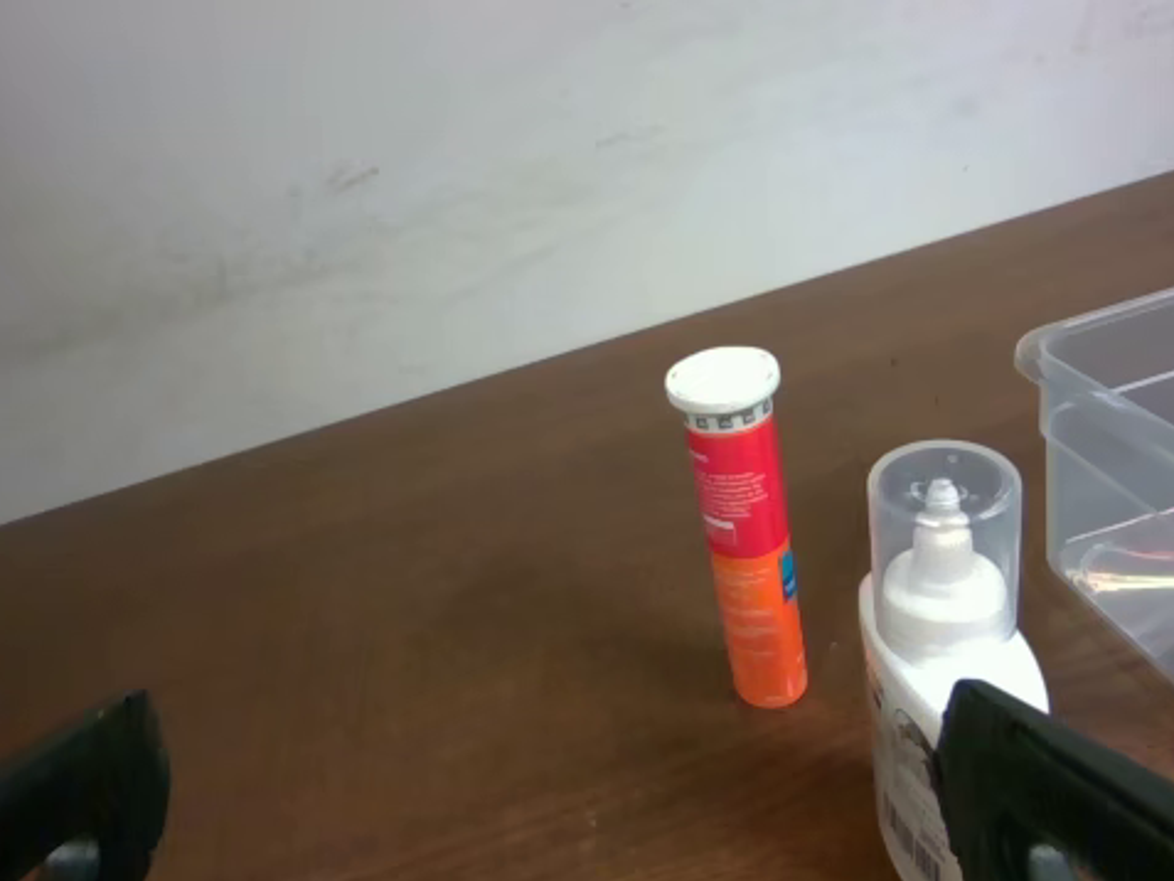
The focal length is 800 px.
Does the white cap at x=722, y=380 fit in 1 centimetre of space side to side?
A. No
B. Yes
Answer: A
